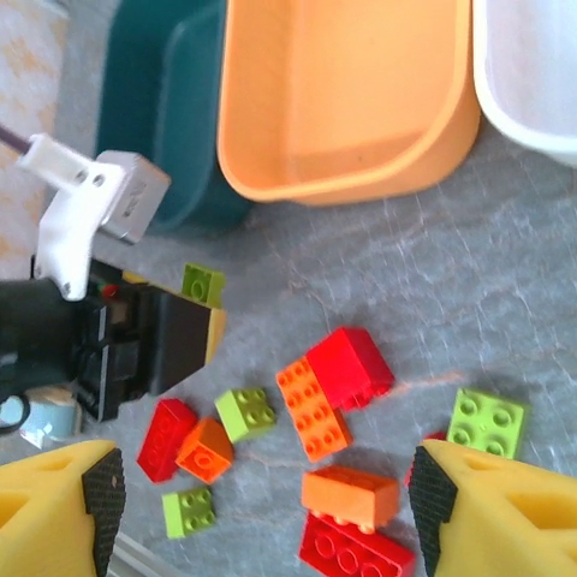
- How far sideways must you move the gripper to be aligned with the scattered legos @ (350, 367)? [centimetres] Just the number. Count right as positive.
= 4.9
- How far is the fingertip position from the held green lego @ (201, 285)? [centimetres] Just the number.
= 21.6
- How far in front of the tool tip does the scattered legos @ (350, 367) sit along the gripper's pointing direction, ignoring sideways offset? [centimetres] Just the number.
= 15.5
